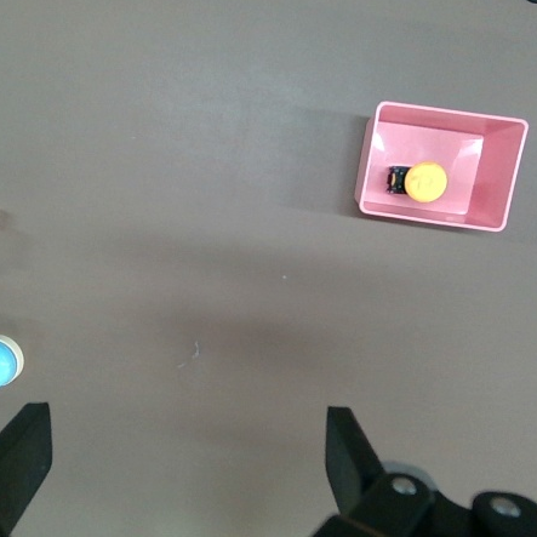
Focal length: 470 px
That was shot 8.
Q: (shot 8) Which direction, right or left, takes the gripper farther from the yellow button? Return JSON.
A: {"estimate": "left"}
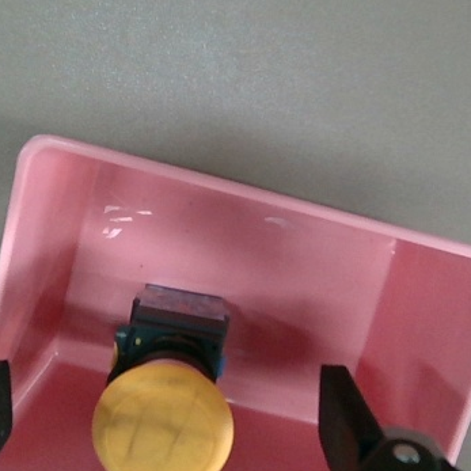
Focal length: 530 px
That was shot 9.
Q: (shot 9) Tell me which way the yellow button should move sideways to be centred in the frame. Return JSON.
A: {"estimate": "right"}
